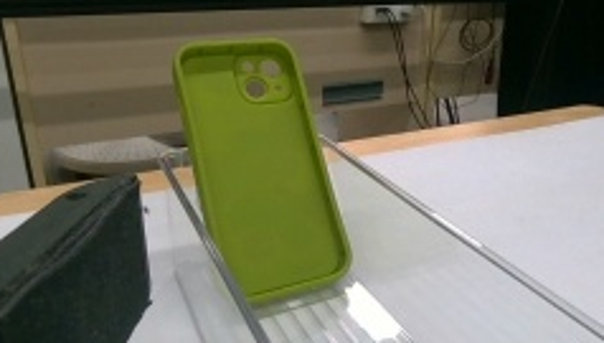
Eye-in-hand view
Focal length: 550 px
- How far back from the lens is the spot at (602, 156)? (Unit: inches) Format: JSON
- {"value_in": 20.0}
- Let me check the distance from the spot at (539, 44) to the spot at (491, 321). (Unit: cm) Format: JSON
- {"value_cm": 147.1}
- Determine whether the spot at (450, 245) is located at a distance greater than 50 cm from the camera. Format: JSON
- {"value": false}
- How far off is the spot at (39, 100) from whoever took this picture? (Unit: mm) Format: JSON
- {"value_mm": 1353}
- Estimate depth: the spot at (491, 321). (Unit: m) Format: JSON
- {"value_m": 0.213}
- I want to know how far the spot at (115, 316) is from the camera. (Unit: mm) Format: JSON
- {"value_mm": 86}
